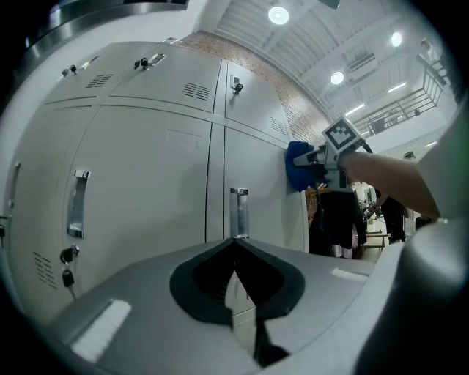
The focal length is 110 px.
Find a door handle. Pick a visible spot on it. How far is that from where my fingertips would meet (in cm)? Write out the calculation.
Where the fingertips would meet: at (242, 237), depth ≈ 11.0 cm
Door handle: at (238, 212), depth ≈ 20.6 cm
Ahead = object depth - fingertip depth = 20.6 - 11.0 = 9.6 cm
Right of the fingertips ≈ -0.1 cm
Down from the fingertips ≈ -0.3 cm
Total distance = sqrt(ahead^2 + right^2 + down^2) = sqrt(9.6^2 + (-0.1)^2 + (-0.3)^2) = 9.6 cm
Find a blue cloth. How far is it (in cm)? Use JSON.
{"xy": [293, 175], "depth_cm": 29.8}
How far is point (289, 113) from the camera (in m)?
1.590
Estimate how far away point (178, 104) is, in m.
0.195
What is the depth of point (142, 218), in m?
0.131
